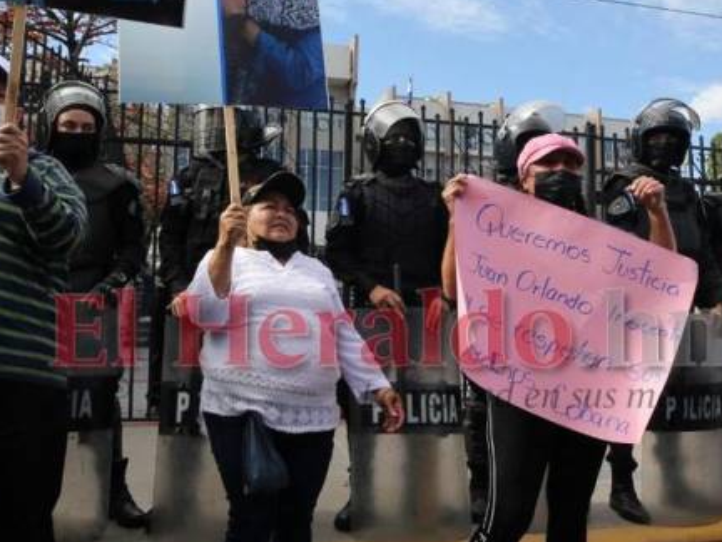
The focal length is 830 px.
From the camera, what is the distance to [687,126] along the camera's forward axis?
196 inches

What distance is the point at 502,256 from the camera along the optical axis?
10.1 ft

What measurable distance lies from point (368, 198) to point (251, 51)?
4.18 ft

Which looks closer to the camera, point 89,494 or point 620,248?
point 620,248

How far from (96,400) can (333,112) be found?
368cm

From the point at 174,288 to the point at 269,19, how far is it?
5.48 feet

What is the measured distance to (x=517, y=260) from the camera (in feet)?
10.1

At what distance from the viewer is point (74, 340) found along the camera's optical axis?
389 cm

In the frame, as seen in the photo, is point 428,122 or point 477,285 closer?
point 477,285

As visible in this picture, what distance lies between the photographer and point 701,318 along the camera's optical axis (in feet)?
14.7

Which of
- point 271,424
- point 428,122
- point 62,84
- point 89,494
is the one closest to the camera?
point 271,424

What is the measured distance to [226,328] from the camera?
9.79 ft

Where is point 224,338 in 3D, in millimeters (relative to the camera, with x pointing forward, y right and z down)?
(2999, -495, 246)

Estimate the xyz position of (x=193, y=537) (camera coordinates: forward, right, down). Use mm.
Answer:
(3849, -786, 1245)

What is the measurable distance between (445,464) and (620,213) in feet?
4.89

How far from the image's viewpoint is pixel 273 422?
297 centimetres

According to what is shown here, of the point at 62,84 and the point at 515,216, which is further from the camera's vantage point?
the point at 62,84

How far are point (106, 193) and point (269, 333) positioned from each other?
5.75 ft

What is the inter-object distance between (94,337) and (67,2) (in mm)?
1688

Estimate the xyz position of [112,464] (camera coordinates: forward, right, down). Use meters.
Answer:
(4.21, -1.27, 0.99)

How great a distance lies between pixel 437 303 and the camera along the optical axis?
414cm

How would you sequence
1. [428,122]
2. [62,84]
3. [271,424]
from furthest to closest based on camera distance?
[428,122] → [62,84] → [271,424]

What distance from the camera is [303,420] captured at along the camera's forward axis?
302 cm
